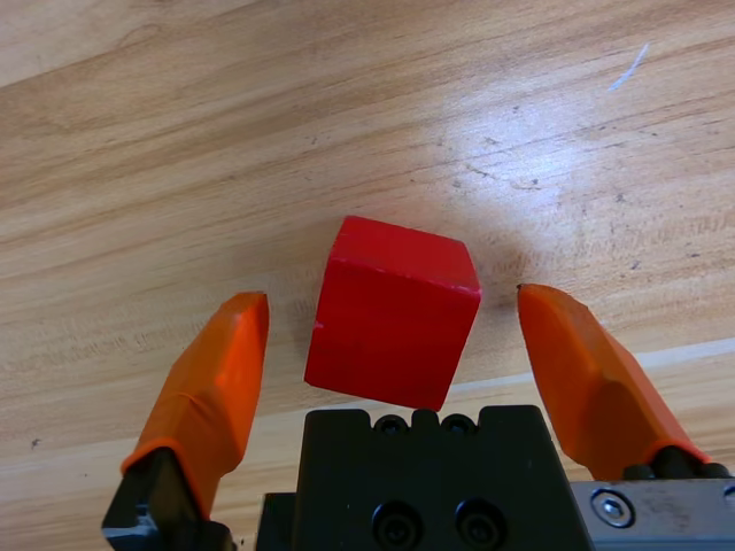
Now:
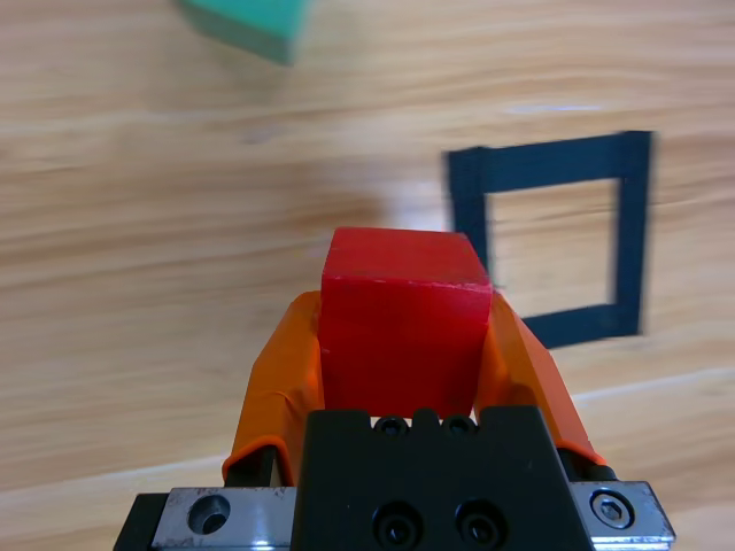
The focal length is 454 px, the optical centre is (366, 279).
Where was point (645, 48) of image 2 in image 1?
out of view
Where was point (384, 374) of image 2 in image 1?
moved
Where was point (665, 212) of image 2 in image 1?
out of view
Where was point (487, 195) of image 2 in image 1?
out of view
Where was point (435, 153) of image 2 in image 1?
out of view
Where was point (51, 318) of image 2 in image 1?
[259, 219]
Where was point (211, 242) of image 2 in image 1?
[460, 86]
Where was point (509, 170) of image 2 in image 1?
out of view
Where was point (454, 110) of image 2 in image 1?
out of view
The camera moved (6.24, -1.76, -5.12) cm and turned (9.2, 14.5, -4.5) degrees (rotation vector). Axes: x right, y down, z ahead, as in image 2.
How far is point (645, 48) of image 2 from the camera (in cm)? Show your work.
In image 1: out of view, so can't triangulate
Depth ≈ 19.8 cm
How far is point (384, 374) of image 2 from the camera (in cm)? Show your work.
In image 1: it moved, so can't triangulate
Depth ≈ 11.5 cm
